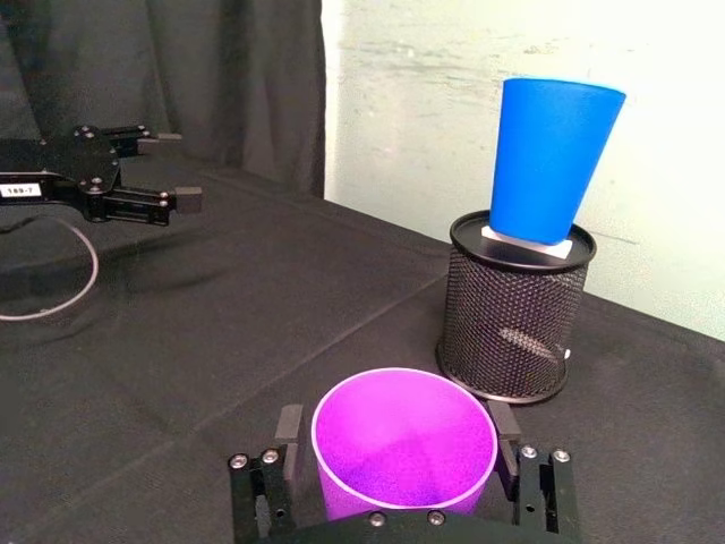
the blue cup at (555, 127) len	82 mm
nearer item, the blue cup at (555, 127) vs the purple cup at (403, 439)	The purple cup
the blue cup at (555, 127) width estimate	50 mm
